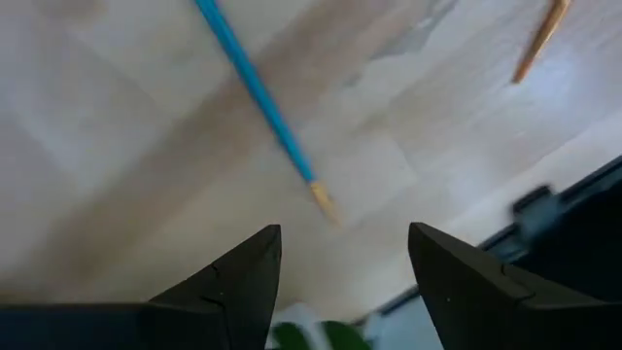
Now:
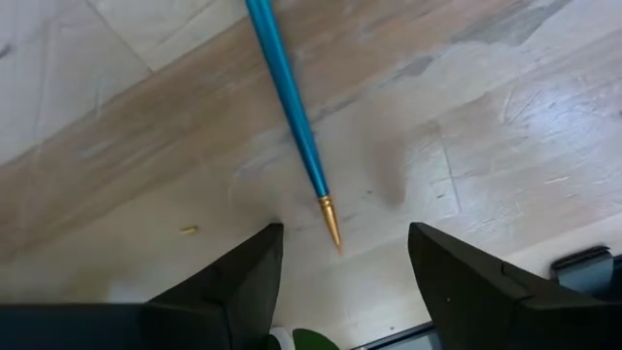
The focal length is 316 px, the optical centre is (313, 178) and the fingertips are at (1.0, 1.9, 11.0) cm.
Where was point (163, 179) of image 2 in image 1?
[202, 186]
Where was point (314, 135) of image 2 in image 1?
[296, 138]
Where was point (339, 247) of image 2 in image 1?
[334, 222]
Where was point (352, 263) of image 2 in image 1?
[346, 234]
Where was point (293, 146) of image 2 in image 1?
[282, 149]
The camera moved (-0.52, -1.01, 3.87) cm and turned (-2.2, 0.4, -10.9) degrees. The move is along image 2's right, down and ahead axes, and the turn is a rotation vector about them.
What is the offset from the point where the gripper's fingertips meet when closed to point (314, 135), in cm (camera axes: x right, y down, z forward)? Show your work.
Match in image 1: (296, 138)
Lens distortion: small, but the shift is too small to rely on once the turn is undone
Depth by eye: about 9.0 cm
Right of the camera = (x - centre x) * depth / focal length = (314 - 313) * 9.0 / 316 = 0.0 cm
Down from the camera = (y - centre y) * depth / focal length = (135 - 178) * 9.0 / 316 = -1.2 cm
Offset = (right, down, depth) - fingertips = (0.0, -1.2, 9.0) - (1.0, 1.9, 11.0) = (-1.0, -3.1, -2.0) cm
If I closed now, would that point be between the fingertips? no
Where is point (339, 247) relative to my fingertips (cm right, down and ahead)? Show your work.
Match in image 1: (334, 222)
Lens distortion: small
Without the rotation = (334, 222) rotated by (2.2, -0.4, 10.9) degrees = (324, 213)
Disparity in y = 213 - 247 = -34 px
Pixels from centre = 213 - 178 = 35 px
Depth = (focal length * move down - pixels from centre * move ahead) / disparity = (316 * (-1.01) - 35 * 3.87) / (-34) = (-319.16 - 135.45) / (-34) = -454.61 / (-34) = 13.4 cm
Right of the camera = (x - centre x) * depth / focal length = (339 - 313) * 13.4 / 316 = 1.1 cm
Down from the camera = (y - centre y) * depth / focal length = (247 - 178) * 13.4 / 316 = 2.9 cm
Offset = (right, down, depth) - fingertips = (1.1, 2.9, 13.4) - (1.0, 1.9, 11.0) = (0.1, 1.0, 2.4) cm
If I closed now, would that point be between the fingertips? no
